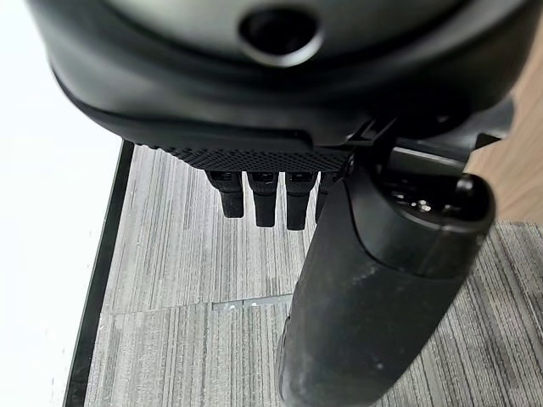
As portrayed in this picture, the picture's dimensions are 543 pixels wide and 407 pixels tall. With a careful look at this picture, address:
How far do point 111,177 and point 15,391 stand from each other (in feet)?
1.873

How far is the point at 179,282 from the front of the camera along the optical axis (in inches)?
26.95

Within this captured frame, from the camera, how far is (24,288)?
55.7 centimetres

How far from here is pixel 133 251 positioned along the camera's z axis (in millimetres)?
774

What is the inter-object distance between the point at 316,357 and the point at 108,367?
798 millimetres

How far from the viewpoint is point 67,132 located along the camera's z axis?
0.726 m

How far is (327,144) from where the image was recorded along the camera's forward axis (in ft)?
0.208

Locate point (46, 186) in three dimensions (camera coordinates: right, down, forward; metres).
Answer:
(-0.591, -0.066, 0.646)

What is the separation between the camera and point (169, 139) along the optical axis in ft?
0.218

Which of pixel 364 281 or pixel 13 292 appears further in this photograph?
pixel 13 292

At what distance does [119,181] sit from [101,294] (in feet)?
1.178

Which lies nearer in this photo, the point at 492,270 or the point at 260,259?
the point at 492,270

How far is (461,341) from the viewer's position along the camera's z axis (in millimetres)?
448

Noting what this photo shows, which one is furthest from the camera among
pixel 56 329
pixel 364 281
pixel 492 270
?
pixel 56 329

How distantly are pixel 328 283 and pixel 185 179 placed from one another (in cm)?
83.3

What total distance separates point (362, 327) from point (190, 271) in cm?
68.4

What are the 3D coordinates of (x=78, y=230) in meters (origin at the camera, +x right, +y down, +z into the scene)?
(-0.546, 0.047, 0.693)

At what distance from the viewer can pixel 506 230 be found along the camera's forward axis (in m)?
0.485

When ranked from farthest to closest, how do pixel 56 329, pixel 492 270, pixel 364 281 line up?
pixel 56 329 > pixel 492 270 > pixel 364 281

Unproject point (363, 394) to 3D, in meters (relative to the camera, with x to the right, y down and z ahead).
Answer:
(0.027, 0.060, 0.085)

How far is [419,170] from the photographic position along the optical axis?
59 millimetres

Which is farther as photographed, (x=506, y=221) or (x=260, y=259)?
(x=260, y=259)

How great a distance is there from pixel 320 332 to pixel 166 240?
2.501 feet
